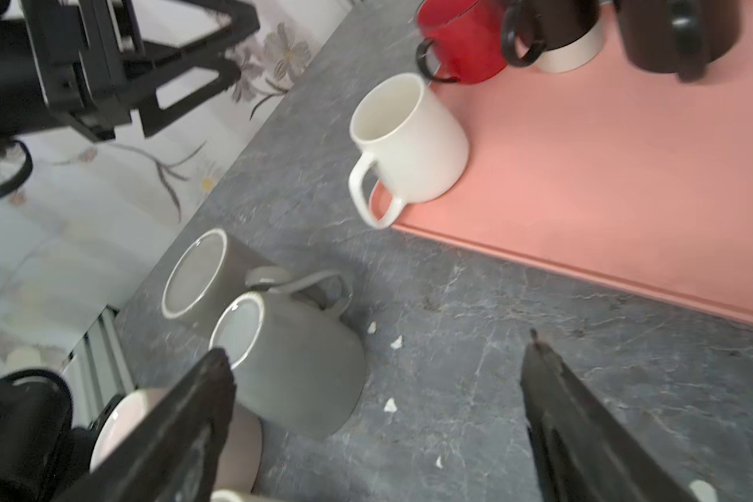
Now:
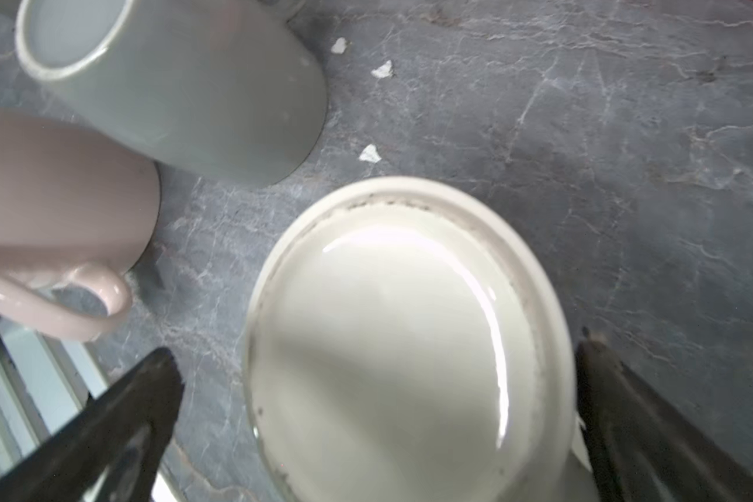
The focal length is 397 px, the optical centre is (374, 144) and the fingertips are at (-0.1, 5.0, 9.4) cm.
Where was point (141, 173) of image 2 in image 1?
[251, 430]
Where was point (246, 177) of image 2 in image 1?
[315, 430]
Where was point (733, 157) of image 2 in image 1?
[602, 390]
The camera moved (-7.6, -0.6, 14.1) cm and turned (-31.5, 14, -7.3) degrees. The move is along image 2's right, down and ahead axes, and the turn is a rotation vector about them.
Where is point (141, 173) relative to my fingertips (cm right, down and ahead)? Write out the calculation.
Same point in image 1: (251, 430)
Lens distortion: small
Corrected for the turn = (251, 430) rotated by (31.5, -14, 7.3) degrees = (149, 166)
Shift in x = 149 - 141 = 8 px, too small to triangulate
Estimated depth ≈ 21.8 cm
Right of the camera = (x - centre x) × depth / focal length = (141 - 374) × 21.8 / 397 = -12.8 cm
Down from the camera = (y - centre y) × depth / focal length = (173 - 144) × 21.8 / 397 = 1.6 cm
Offset = (right, down, depth) - fingertips = (-12.8, 1.6, 21.8) - (-0.1, 5.0, 9.4) = (-12.7, -3.4, 12.4) cm
Between the fingers? no
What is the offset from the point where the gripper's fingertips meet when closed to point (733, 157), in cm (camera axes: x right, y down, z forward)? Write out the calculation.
Same point in image 1: (602, 390)
Lens distortion: small
Corrected for the turn = (602, 390) rotated by (31.5, -14, 7.3) degrees = (449, 152)
Shift in x = 449 - 733 = -284 px
Pixels from centre = 449 - 374 = 75 px
Depth = (focal length × move right - pixels from centre × move ahead) / shift = (397 × (-7.6) - 75 × 14.1) / (-284) = (-3017.2 - 1057.5) / (-284) = -4074.7 / (-284) = 14.3 cm
Right of the camera = (x - centre x) × depth / focal length = (733 - 374) × 14.3 / 397 = 12.9 cm
Down from the camera = (y - centre y) × depth / focal length = (157 - 144) × 14.3 / 397 = 0.5 cm
Offset = (right, down, depth) - fingertips = (12.9, 0.5, 14.3) - (-0.1, 5.0, 9.4) = (13.0, -4.5, 4.9) cm
Between the fingers? no
